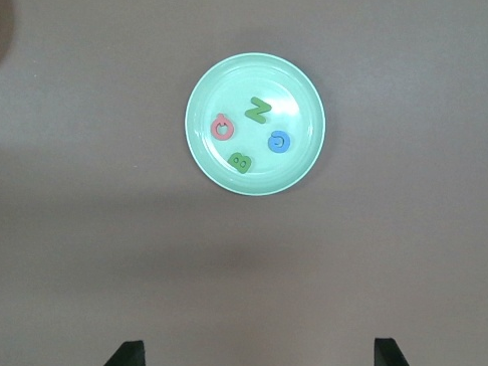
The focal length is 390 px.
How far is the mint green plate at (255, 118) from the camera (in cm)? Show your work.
Actual span ~ 19.9 cm
Edges: (255, 53), (255, 195)
Span in the image = 195 - 53 = 142 px
Depth = focal length * actual span / span in the image = 390 * 19.9 / 142 = 54.7 cm
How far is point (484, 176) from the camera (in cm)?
57.8
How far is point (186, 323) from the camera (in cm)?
63.1
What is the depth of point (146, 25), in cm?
55.2
